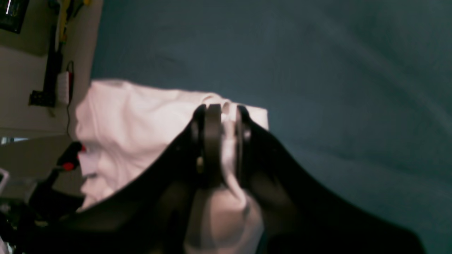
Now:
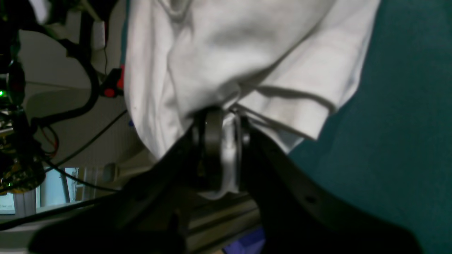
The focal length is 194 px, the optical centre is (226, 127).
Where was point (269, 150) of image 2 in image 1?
on the gripper
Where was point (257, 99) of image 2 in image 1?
out of view
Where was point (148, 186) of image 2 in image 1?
on the gripper
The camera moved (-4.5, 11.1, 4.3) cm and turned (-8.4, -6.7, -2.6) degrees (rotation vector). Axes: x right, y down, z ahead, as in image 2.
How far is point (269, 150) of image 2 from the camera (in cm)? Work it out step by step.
Match in image 1: it moves with the camera, so can't triangulate
Depth ≈ 7.8 cm
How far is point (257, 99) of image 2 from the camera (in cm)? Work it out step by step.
Match in image 1: out of view, so can't triangulate
Depth ≈ 10.2 cm
